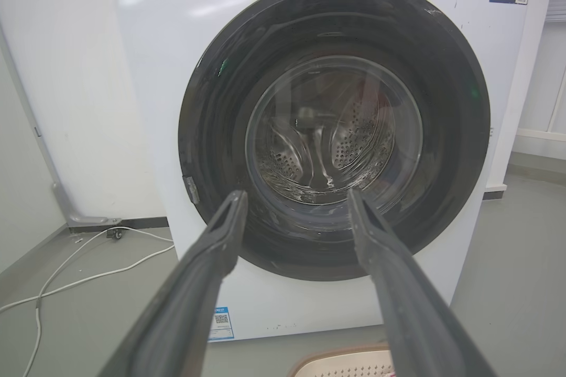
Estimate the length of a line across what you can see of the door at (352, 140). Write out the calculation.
Real size ≈ 48.6 cm
Edge pixels: (178, 140), (488, 140)
Size in the image = 488 − 178 = 310 px
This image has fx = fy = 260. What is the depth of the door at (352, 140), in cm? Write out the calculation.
Depth = focal length × real size / size in the image = 260 × 48.6 / 310 = 40.8 cm
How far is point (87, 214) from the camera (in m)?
1.10
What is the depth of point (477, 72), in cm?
36.6
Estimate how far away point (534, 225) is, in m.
1.03
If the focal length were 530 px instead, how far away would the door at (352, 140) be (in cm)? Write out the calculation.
Depth = focal length × real size / size in the image = 530 × 48.6 / 310 = 83.1 cm
